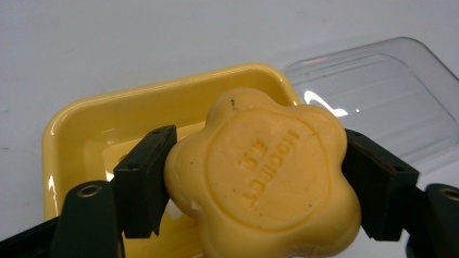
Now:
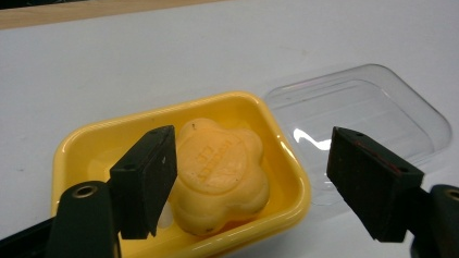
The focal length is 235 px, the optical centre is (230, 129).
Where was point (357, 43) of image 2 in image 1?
[383, 11]
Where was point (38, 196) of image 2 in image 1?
[27, 179]
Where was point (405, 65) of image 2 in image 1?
[434, 40]
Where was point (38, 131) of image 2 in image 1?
[22, 102]
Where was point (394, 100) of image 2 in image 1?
[420, 80]
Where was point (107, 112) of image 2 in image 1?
[101, 82]
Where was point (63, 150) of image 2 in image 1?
[52, 133]
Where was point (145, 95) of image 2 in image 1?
[145, 63]
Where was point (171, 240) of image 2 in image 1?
[180, 230]
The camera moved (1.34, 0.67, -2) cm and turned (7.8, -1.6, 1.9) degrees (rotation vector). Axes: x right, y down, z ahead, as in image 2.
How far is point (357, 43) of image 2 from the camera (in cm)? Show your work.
Match in image 1: (383, 11)
Lens distortion: small
With the camera's turn undone = (383, 11) rotated by (-7.8, 1.6, -1.9) degrees = (380, 42)
Parallax in x = 380 - 357 = 23 px
Pixels from centre = 380 - 230 = 150 px
Depth = (focal length * move right - pixels from centre * move ahead) / parallax = (235 * 1.34 - 150 * (-2)) / 23 = (314.9 - (-300)) / 23 = 614.9 / 23 = 26.7 cm
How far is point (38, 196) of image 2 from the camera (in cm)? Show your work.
Match in image 1: (27, 179)
Lens distortion: small
With the camera's turn undone = (27, 179) rotated by (-7.8, 1.6, -1.9) degrees = (33, 219)
Parallax in y = 219 - 196 = 23 px
Pixels from centre = 219 - 129 = 90 px
Depth = (focal length * move down - pixels from centre * move ahead) / parallax = (235 * 0.67 - 90 * (-2)) / 23 = (157.45 - (-180)) / 23 = 337.45 / 23 = 14.7 cm
